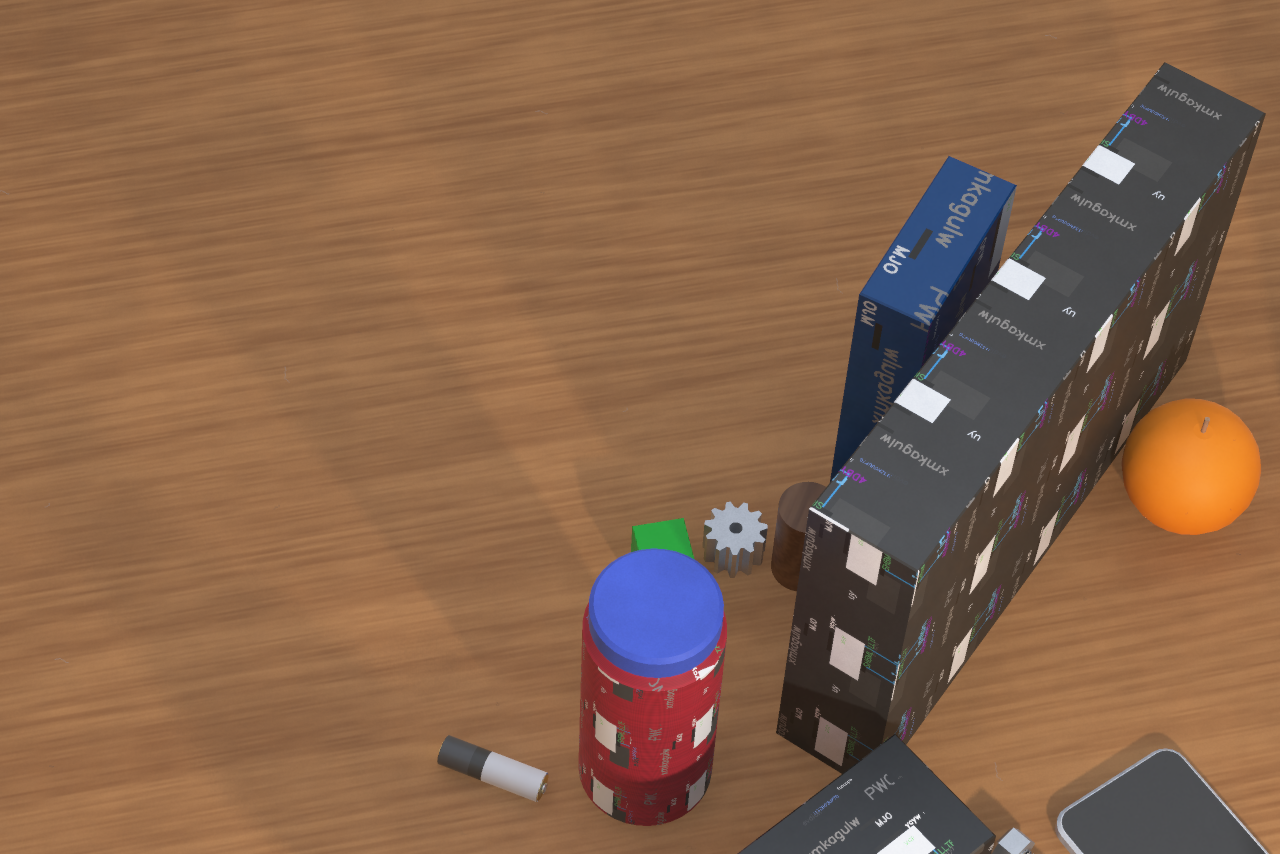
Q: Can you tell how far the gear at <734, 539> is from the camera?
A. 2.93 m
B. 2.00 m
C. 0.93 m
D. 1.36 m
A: D
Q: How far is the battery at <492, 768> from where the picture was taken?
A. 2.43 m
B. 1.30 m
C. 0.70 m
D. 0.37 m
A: B
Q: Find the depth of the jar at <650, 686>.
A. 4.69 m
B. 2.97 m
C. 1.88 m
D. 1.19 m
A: D
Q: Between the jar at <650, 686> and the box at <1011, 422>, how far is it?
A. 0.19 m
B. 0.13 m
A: A
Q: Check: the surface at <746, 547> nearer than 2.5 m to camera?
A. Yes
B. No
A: A
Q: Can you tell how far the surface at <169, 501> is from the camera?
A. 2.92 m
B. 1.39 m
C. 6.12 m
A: B
